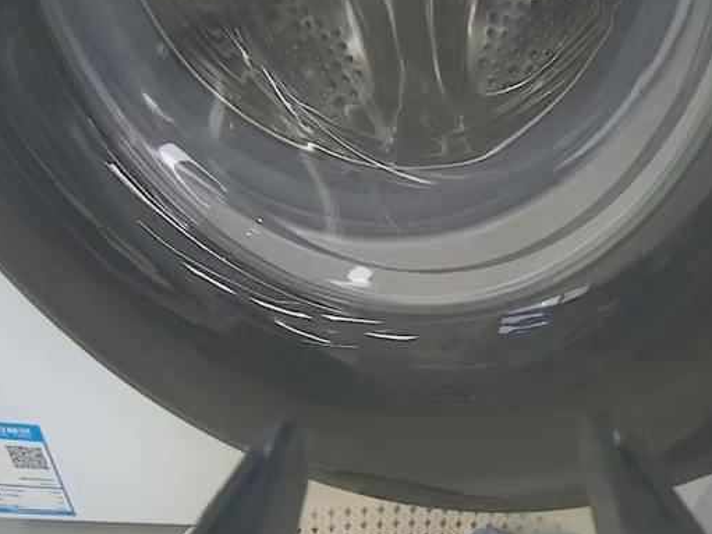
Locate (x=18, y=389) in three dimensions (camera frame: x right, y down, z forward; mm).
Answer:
(-218, 81, 480)

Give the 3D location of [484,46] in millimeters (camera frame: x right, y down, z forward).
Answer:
(69, -118, 371)

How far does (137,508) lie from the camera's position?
551mm

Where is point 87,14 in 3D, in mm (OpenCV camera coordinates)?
(-127, -120, 358)

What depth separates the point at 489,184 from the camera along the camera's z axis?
0.39 meters

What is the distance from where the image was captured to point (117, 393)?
0.48 metres

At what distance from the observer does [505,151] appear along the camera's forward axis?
39.0 cm

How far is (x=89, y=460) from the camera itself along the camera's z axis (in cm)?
52.0

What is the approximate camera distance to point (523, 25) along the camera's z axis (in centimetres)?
36.1

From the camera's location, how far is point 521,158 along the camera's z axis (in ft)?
1.26

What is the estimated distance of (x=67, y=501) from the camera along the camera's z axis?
55.0cm

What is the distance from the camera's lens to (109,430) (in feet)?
1.64
